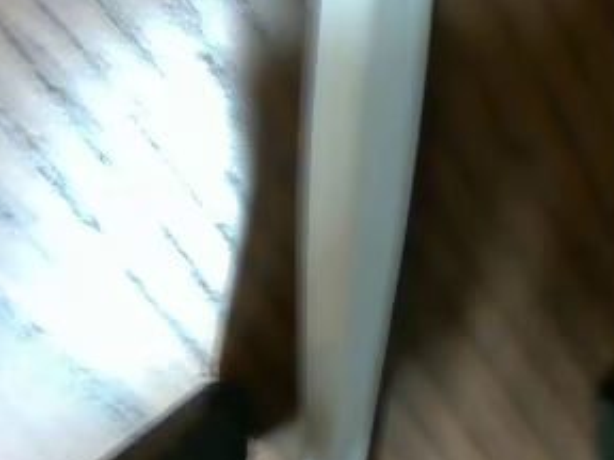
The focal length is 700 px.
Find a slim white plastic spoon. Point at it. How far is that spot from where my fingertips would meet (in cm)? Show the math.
Where the fingertips would meet: pixel (405, 420), depth ≈ 9.5 cm
Slim white plastic spoon: pixel (372, 28), depth ≈ 6.8 cm
Forward = object depth - fingertip depth = 6.8 - 9.5 = -2.7 cm
Right of the fingertips ≈ -0.3 cm
Down from the fingertips ≈ -4.8 cm
Distance = √(forward² + right² + down²) = √((-2.7)² + (-0.3)² + (-4.8)²) = 5.5 cm
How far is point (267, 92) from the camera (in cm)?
7.4
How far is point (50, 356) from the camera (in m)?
0.090
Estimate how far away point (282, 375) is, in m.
0.090
